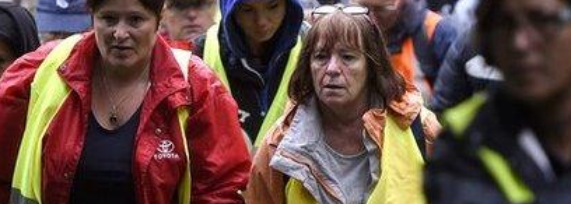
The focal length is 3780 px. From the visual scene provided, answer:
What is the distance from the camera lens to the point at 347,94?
1119cm

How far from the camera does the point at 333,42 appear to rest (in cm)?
1134

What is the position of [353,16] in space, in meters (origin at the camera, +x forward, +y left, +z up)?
(11.59, -0.21, 0.26)

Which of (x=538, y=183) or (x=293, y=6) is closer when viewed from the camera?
(x=538, y=183)

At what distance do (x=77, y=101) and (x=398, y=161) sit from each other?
950 millimetres

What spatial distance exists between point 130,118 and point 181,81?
18 cm

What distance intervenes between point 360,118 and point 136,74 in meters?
0.69

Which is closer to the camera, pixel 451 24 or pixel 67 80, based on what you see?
pixel 67 80

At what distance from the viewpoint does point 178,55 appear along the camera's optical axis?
37.4 feet

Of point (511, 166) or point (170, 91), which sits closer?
point (511, 166)

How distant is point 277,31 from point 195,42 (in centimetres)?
59

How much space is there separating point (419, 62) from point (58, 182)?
18.0 feet

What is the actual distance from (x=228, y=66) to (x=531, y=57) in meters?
6.84

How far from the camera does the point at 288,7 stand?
44.6 ft

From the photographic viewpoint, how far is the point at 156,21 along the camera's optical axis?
1130 cm

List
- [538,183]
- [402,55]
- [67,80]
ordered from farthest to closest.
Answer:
[402,55], [67,80], [538,183]

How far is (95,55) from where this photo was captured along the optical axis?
37.0ft

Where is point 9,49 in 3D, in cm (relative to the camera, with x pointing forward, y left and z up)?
(1288, 94, 18)

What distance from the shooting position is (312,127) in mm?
11250

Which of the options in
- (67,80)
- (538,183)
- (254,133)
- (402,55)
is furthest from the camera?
(402,55)

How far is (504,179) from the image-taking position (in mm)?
6686

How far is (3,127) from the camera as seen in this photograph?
439 inches

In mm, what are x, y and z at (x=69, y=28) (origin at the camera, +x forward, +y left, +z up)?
(14978, 856, 291)
